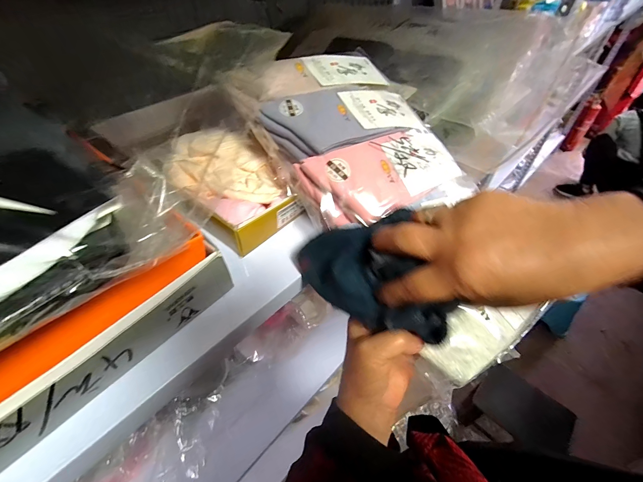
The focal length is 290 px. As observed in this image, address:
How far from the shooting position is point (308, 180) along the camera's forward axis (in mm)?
288

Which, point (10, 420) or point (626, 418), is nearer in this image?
point (10, 420)

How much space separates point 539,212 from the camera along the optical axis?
176 mm

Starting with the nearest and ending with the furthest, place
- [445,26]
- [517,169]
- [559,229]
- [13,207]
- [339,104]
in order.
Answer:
[13,207]
[559,229]
[339,104]
[445,26]
[517,169]

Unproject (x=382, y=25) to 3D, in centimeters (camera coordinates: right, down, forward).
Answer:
(11.1, -39.5, 53.3)

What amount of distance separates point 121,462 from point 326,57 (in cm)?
65.6

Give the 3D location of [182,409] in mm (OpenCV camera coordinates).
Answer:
(-242, 292, 505)

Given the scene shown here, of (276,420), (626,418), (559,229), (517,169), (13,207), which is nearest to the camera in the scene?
(13,207)

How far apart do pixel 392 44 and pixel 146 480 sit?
865mm

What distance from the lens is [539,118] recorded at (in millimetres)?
1642

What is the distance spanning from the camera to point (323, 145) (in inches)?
11.27

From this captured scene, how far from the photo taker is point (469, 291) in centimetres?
17.9

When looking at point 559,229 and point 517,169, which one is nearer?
point 559,229

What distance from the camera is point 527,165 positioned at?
191.4 cm

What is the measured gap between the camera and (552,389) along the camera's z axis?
135.7 centimetres

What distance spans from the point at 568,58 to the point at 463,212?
6.210 ft

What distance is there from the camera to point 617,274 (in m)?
0.154

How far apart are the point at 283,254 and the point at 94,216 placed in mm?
183

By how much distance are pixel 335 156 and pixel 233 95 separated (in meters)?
0.153

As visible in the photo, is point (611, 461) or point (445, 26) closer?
point (445, 26)

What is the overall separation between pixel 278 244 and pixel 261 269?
0.034 metres

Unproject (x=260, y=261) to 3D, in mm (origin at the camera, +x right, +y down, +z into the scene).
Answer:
(-65, 22, 309)

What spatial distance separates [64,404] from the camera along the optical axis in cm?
18.6
